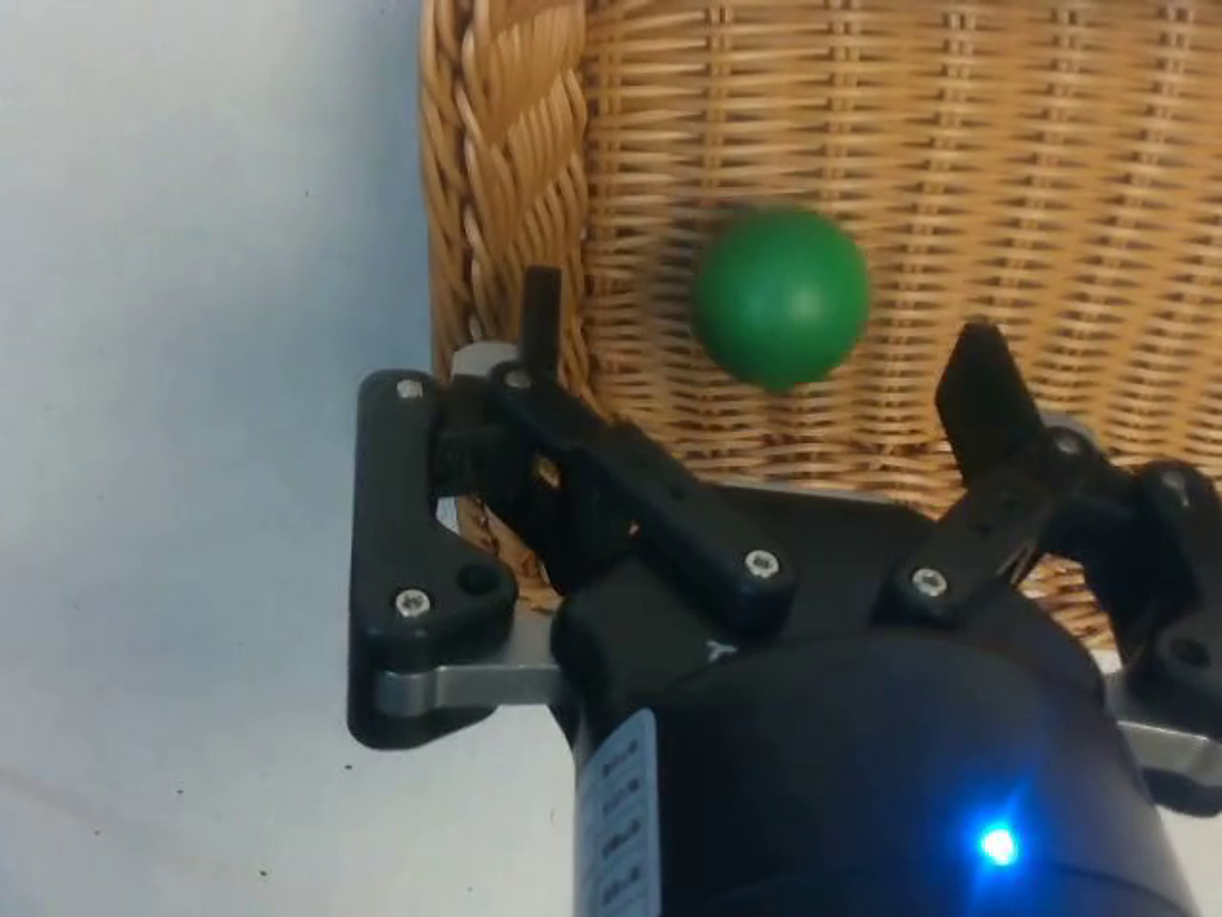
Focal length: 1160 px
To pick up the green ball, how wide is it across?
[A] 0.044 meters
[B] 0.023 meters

A

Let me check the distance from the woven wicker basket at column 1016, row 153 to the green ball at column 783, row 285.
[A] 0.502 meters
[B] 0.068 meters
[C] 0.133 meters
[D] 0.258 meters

B

